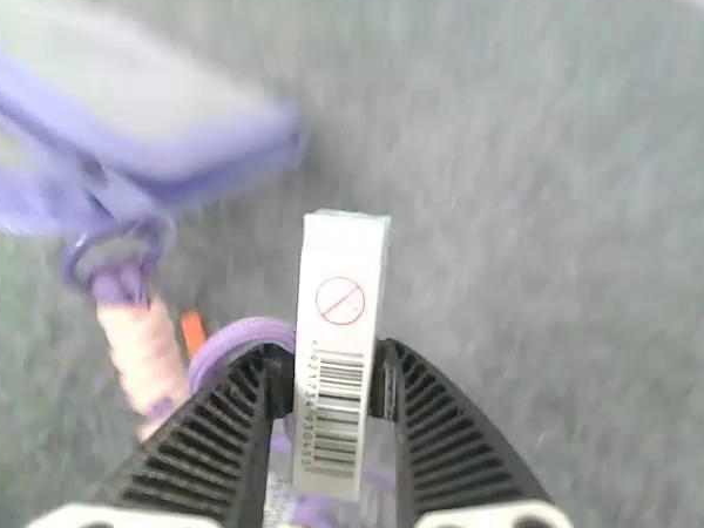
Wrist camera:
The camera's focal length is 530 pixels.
From the viewpoint of this photo, the small white eraser box at pixel x=338, y=337 is 0.113 m away.
The distance from pixel x=12, y=467 to the small white eraser box at pixel x=338, y=337 is 0.213 m.
The distance between the lens and pixel x=424, y=523 is 0.075 m.
